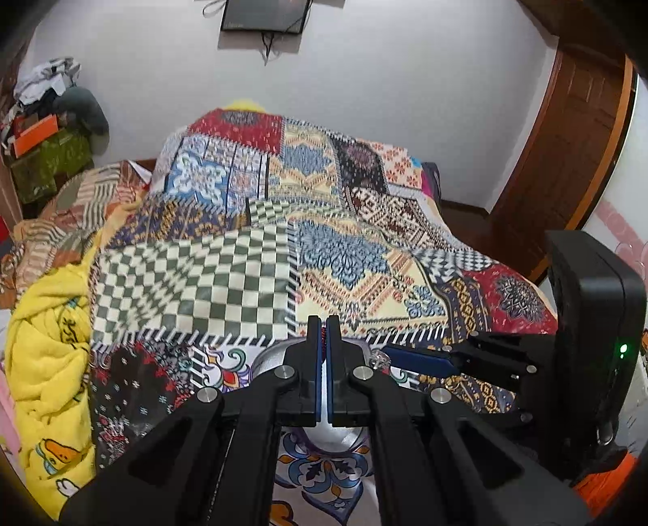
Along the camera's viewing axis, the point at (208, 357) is 18.1 centimetres out.
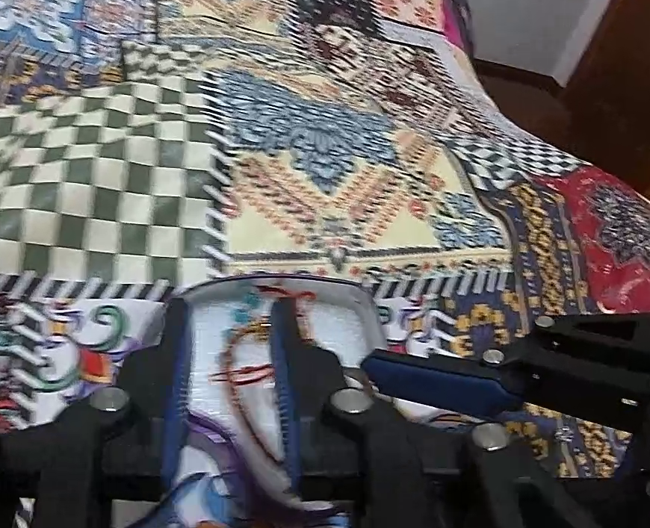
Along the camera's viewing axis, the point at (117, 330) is 17.4 centimetres out.
